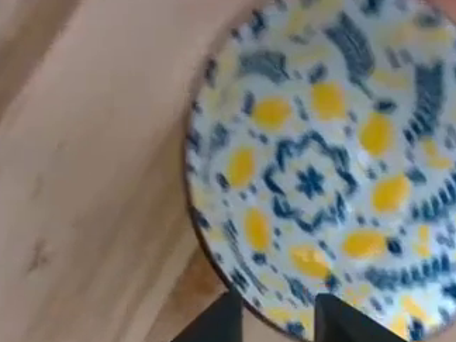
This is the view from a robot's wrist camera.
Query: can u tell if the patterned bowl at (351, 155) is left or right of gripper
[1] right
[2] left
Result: 1
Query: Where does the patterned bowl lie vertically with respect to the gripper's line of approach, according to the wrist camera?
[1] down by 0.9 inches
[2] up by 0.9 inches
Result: 2
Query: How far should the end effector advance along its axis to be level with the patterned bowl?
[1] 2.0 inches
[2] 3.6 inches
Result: 2
